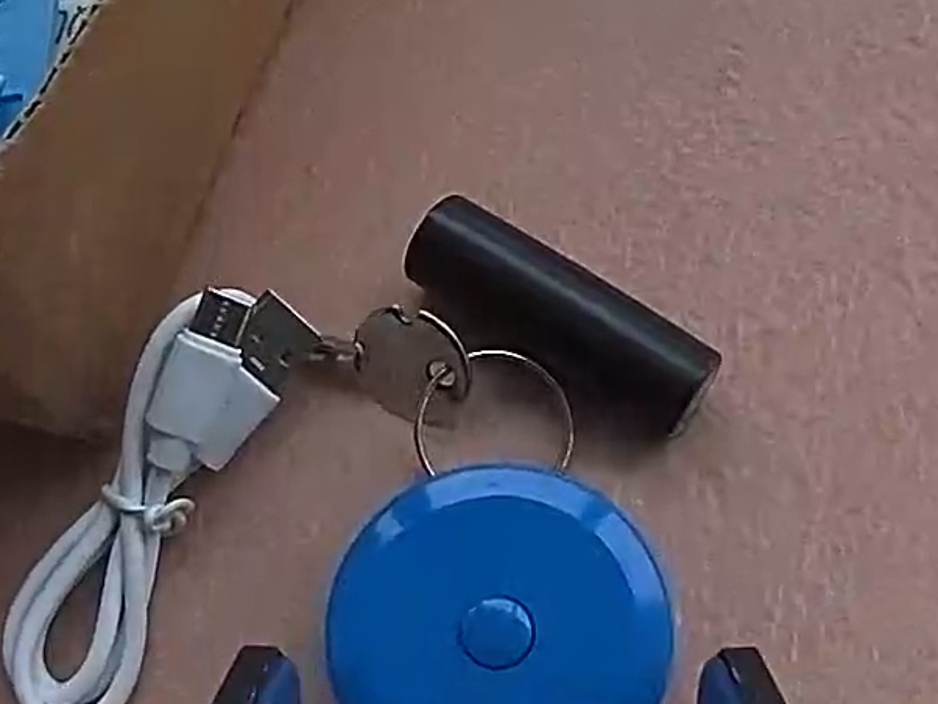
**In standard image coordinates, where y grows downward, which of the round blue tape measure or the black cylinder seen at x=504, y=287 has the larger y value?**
the round blue tape measure

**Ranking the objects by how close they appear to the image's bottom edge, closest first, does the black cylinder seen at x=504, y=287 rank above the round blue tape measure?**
no

